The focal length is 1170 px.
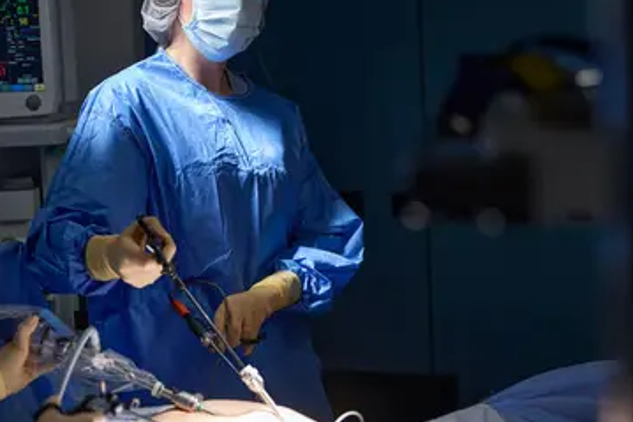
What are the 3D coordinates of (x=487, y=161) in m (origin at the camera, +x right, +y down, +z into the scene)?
(0.15, -0.04, 1.01)

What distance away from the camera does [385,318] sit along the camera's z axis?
12.9 feet

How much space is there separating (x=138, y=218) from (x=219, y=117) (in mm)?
422

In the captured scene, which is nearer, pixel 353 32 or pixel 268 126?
pixel 268 126

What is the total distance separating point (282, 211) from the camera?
3.03 meters

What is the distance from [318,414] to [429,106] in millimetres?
1200

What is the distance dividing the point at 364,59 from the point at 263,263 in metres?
1.09

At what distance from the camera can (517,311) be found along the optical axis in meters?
3.81

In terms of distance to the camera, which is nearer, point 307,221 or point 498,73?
point 498,73

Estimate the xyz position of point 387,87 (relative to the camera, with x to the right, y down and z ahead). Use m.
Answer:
(0.23, -0.41, 3.85)

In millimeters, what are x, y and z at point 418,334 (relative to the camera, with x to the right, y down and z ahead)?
(343, 415, 3918)

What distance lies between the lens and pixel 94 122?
2.83 metres

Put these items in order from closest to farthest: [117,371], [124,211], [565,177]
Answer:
[565,177] → [117,371] → [124,211]

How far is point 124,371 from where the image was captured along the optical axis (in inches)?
93.0

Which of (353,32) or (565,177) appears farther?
(353,32)

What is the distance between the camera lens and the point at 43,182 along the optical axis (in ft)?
11.3

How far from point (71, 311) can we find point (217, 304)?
754 millimetres

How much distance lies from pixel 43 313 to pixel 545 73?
1563 mm

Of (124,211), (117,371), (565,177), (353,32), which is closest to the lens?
(565,177)

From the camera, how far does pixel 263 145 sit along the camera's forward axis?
2990 millimetres

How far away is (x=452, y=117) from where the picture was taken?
106 centimetres

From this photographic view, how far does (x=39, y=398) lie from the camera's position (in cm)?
242

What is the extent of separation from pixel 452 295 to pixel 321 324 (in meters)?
0.47
